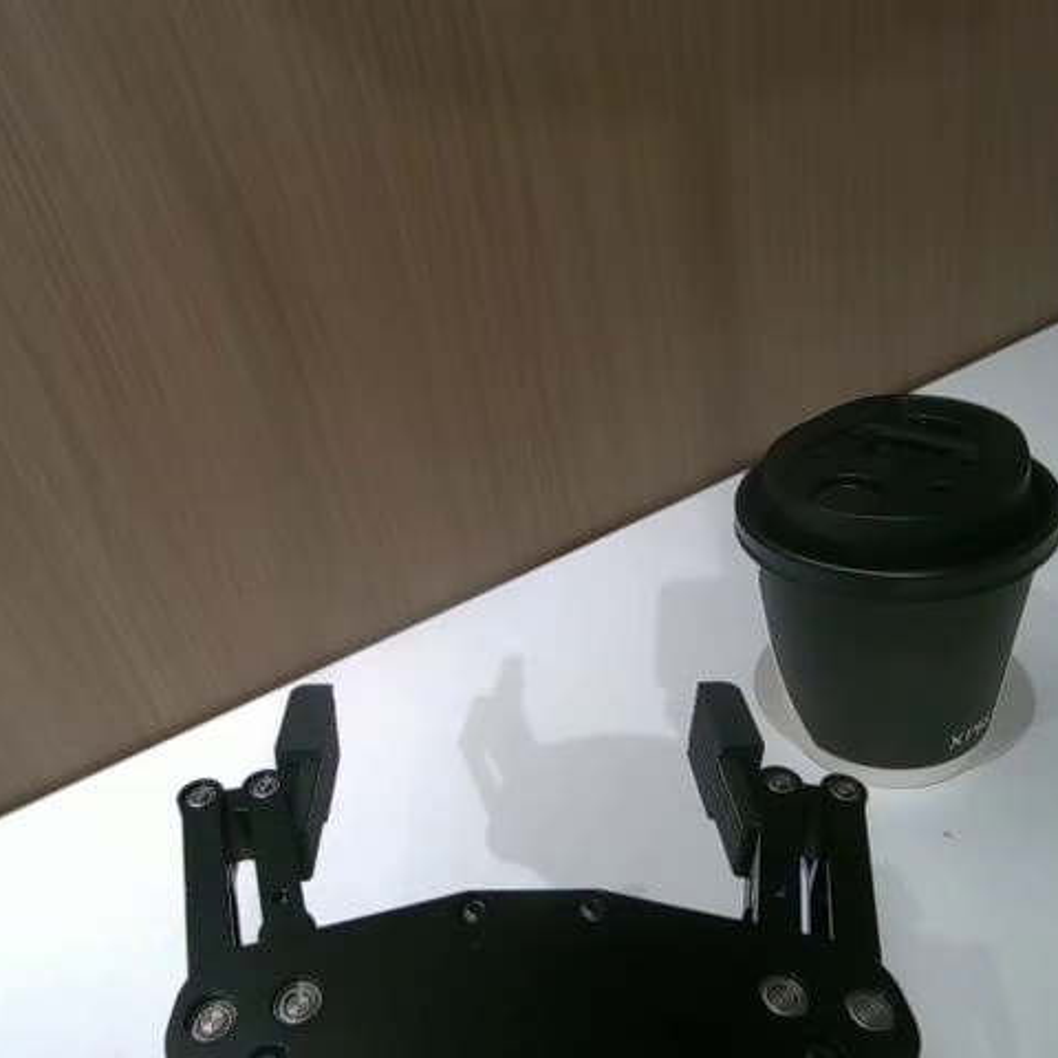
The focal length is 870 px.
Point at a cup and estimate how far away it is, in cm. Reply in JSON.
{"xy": [907, 596], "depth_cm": 22.9}
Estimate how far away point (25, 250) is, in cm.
29.2
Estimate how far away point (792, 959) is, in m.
0.11
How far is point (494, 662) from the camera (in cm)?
38.5
